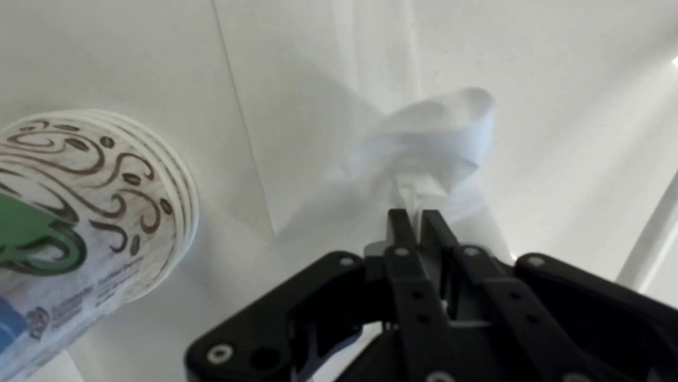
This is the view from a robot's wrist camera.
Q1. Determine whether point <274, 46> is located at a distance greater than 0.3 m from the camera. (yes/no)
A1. no

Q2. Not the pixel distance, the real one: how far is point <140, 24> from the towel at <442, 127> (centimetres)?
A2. Around 13.7 cm, point to point.

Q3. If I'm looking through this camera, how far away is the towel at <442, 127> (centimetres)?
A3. Around 17.0 cm.

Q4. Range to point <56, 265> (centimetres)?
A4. I'd estimate 10.9 cm.

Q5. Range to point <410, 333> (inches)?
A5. Close to 3.3 in.

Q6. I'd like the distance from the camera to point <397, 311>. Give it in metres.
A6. It's about 0.091 m away.

